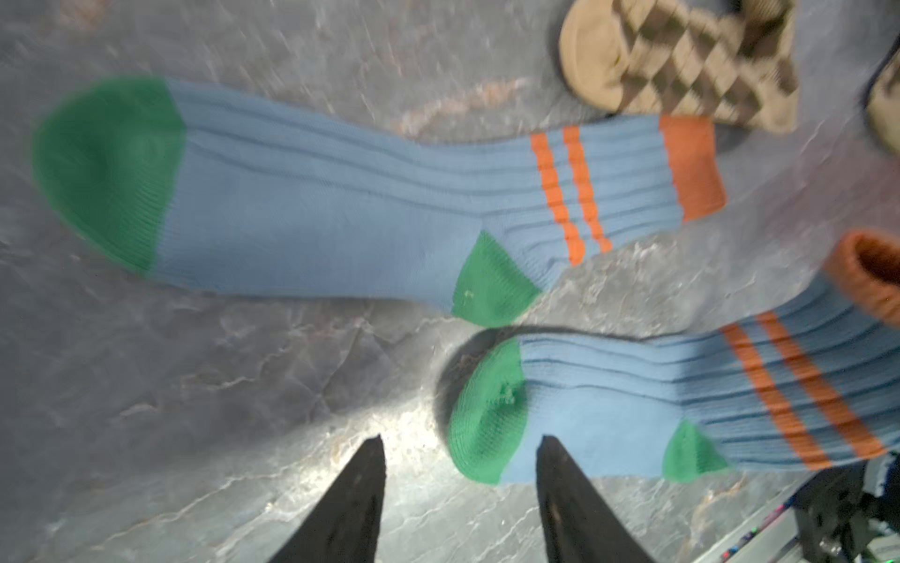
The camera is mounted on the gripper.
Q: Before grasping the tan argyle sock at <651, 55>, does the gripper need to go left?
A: Nope
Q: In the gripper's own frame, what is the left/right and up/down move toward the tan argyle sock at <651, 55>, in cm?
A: right 11.8 / up 11.4
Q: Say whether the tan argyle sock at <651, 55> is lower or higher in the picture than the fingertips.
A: Higher
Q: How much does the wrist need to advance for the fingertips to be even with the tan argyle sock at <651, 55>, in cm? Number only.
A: 16.1
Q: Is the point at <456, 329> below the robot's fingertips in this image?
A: Nope
